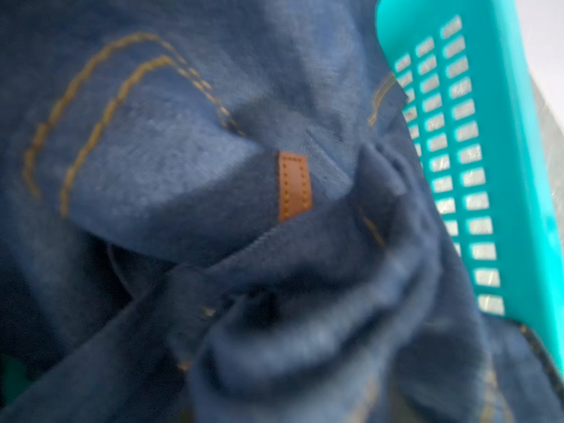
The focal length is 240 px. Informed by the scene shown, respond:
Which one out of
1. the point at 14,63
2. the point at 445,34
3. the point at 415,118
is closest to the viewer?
the point at 14,63

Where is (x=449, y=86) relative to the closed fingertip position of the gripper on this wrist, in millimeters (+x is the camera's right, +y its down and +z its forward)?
(103, -124, 51)

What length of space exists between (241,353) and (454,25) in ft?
0.633

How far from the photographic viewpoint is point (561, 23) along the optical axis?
25.2cm

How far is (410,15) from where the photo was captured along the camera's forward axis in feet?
0.470

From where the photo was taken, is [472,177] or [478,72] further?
[472,177]

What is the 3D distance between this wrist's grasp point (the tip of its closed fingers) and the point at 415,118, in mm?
168

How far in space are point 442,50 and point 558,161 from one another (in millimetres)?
281

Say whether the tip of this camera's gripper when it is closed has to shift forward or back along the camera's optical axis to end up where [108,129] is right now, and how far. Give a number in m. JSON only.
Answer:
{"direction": "back", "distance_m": 0.034}

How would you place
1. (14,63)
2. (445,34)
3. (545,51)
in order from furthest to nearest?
(545,51), (445,34), (14,63)

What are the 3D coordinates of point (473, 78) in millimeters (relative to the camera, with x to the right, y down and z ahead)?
(112, -72, 133)

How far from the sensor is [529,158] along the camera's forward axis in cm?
12.0

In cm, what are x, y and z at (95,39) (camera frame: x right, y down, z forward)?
(-4.8, -4.1, 6.2)

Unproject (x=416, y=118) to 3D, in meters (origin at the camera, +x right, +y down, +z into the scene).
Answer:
(0.099, -0.064, 0.171)

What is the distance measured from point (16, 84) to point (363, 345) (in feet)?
0.332

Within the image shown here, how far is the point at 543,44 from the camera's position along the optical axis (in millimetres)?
266

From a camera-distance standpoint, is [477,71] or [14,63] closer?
[14,63]

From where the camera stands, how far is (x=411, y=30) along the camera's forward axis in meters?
0.150

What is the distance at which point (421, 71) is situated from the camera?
0.159 metres

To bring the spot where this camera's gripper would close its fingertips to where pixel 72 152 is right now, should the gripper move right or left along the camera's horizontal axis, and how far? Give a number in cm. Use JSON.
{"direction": "left", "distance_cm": 5.4}

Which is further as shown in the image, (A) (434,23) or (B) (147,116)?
(A) (434,23)

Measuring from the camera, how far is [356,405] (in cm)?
5.6

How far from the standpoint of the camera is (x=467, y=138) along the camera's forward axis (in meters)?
0.144

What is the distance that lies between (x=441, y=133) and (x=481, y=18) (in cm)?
5.9

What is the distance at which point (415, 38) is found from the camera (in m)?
0.154

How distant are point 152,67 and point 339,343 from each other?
84mm

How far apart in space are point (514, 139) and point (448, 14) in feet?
0.263
